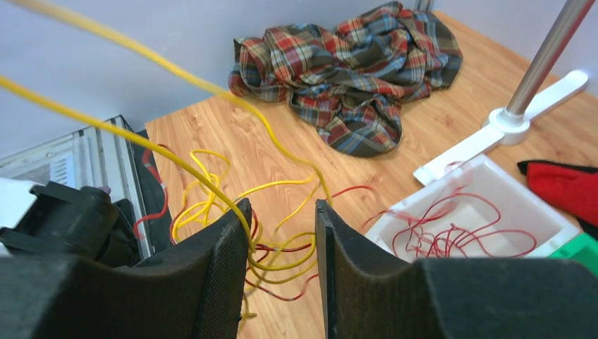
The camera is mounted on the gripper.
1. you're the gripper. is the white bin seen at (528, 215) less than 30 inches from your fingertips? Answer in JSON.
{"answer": true}
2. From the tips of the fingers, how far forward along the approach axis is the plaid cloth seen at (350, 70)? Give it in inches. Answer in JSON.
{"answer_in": 14.4}
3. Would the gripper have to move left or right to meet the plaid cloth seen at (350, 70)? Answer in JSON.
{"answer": "right"}
